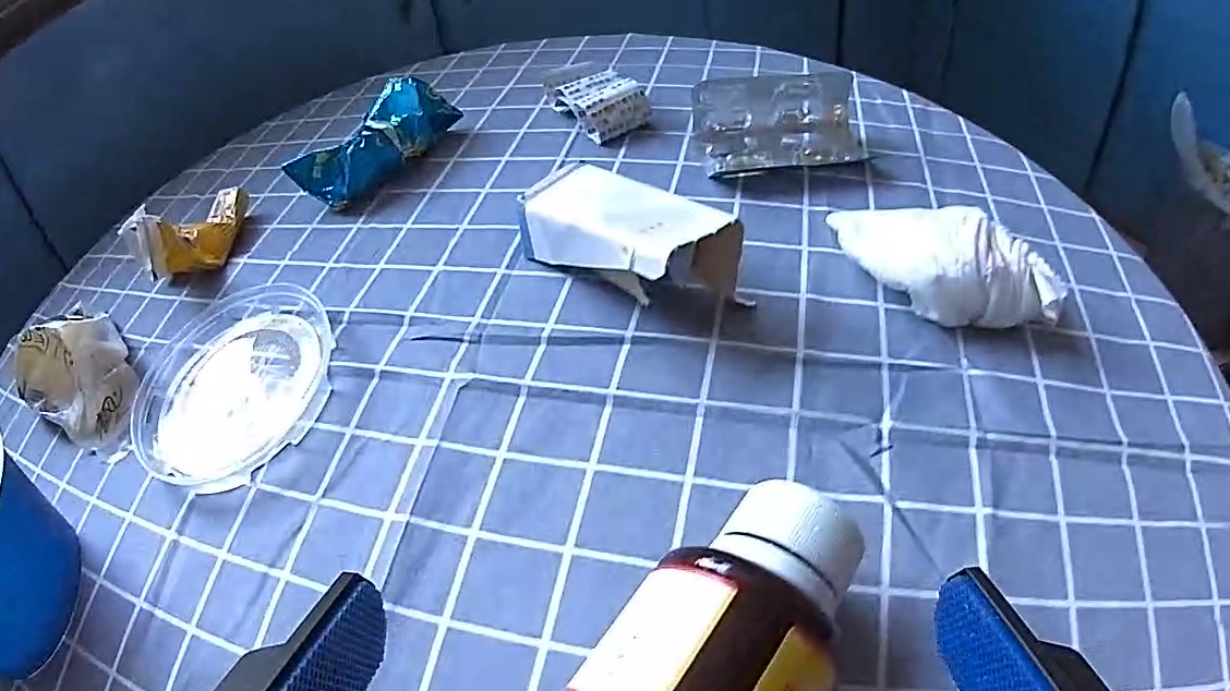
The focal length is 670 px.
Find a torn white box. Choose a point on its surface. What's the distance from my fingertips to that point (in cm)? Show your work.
Where the fingertips would meet: at (656, 574), depth ~ 13.1 cm
Torn white box: at (629, 233), depth ~ 19.1 cm
Forward = object depth - fingertip depth = 19.1 - 13.1 = 6.0 cm
Right of the fingertips ~ -0.8 cm
Down from the fingertips ~ -8.3 cm
Straight-line distance = sqrt(forward**2 + right**2 + down**2) = sqrt(6.0**2 + (-0.8)**2 + (-8.3)**2) = 10.3 cm
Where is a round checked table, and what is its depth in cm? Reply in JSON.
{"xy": [553, 419], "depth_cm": 19.4}
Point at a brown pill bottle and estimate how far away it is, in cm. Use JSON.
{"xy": [716, 669], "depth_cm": 10.5}
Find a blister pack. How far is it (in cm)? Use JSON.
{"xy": [776, 126], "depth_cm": 26.9}
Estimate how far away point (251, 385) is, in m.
0.211
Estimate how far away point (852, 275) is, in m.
0.225
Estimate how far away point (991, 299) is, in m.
0.191
